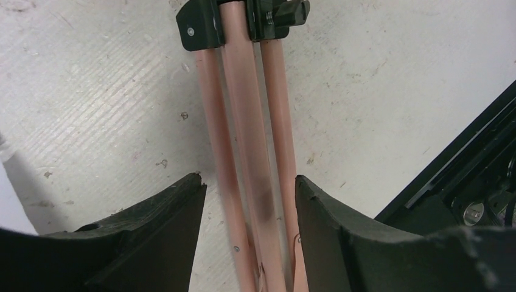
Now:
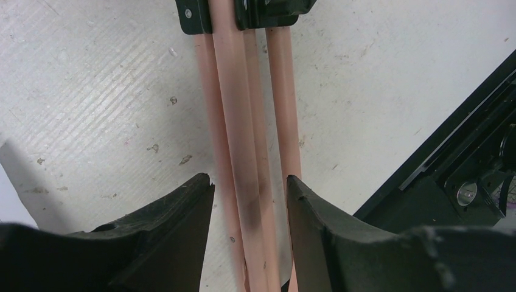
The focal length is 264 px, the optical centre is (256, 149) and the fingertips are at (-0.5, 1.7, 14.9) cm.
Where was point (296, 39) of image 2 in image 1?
[309, 57]
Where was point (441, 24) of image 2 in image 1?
[452, 44]
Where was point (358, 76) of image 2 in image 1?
[369, 94]
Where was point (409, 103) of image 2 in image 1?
[418, 122]
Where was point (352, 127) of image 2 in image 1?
[361, 145]
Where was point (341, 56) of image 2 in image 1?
[353, 74]
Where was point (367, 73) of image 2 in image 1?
[378, 91]
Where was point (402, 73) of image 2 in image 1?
[413, 92]
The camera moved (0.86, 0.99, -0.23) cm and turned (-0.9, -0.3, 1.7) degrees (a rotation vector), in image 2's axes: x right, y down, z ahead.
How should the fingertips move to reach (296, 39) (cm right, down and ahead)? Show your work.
In image 1: (309, 57)
Lens distortion: small
Without the rotation = (309, 57) rotated by (0.9, 0.3, -1.7) degrees = (308, 51)
Parallax in x = 308 - 296 = 12 px
Pixels from centre = 308 - 256 = 52 px
Depth = (focal length × move right - pixels from centre × move ahead) / parallax = (264 × 0.86 - 52 × (-0.23)) / 12 = (227.04 - (-11.96)) / 12 = 239 / 12 = 19.9 cm
Right of the camera = (x - centre x) × depth / focal length = (296 - 256) × 19.9 / 264 = 3.0 cm
Down from the camera = (y - centre y) × depth / focal length = (39 - 149) × 19.9 / 264 = -8.3 cm
From the fingertips = (right, down, depth) - fingertips = (3.0, -8.3, 19.9) - (-0.5, 1.7, 14.9) = (3.5, -10.0, 5.0) cm
If I closed now, would that point be between the fingertips? no
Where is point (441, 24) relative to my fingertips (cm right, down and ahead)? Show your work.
In image 1: (452, 44)
Lens distortion: small
Without the rotation = (452, 44) rotated by (0.9, 0.3, -1.7) degrees = (452, 33)
Parallax in x = 452 - 441 = 11 px
Pixels from centre = 452 - 256 = 196 px
Depth = (focal length × move right - pixels from centre × move ahead) / parallax = (264 × 0.86 - 196 × (-0.23)) / 11 = (227.04 - (-45.08)) / 11 = 272.12 / 11 = 24.7 cm
Right of the camera ≈ 17.6 cm
Down from the camera ≈ -11.9 cm
From the fingertips = (right, down, depth) - fingertips = (17.6, -11.9, 24.7) - (-0.5, 1.7, 14.9) = (18.1, -13.6, 9.8) cm
If I closed now, would that point be between the fingertips? no
